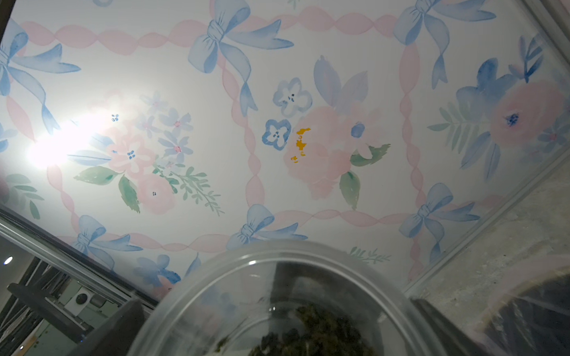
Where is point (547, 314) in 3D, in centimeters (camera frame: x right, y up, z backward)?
(21.7, -10.4, -23.3)

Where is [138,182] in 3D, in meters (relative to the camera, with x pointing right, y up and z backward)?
(-0.310, -0.007, -0.568)

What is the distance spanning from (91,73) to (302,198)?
464 mm

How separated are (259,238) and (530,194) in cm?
56.8

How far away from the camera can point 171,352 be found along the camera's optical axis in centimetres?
7.9

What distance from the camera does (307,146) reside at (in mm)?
557

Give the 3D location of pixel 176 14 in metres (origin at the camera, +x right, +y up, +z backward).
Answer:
(-0.189, 0.264, -0.450)

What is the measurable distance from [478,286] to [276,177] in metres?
0.436

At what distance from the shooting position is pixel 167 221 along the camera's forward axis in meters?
0.614

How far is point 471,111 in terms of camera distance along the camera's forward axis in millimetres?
557

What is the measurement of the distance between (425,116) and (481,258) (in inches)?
11.36

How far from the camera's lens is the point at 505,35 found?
0.507m

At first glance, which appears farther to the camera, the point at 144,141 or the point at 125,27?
the point at 144,141

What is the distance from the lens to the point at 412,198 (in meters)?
0.621

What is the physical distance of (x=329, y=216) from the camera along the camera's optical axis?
2.047ft

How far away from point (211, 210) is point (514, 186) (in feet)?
2.250

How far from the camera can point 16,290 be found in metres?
0.493

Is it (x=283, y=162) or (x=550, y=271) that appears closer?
(x=550, y=271)

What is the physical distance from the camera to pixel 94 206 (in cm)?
59.3

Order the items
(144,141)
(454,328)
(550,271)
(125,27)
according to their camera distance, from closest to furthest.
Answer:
(454,328) → (550,271) → (125,27) → (144,141)

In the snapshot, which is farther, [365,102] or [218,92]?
[365,102]

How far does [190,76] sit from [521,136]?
0.694 metres

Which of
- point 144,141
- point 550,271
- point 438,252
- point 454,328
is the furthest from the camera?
point 438,252
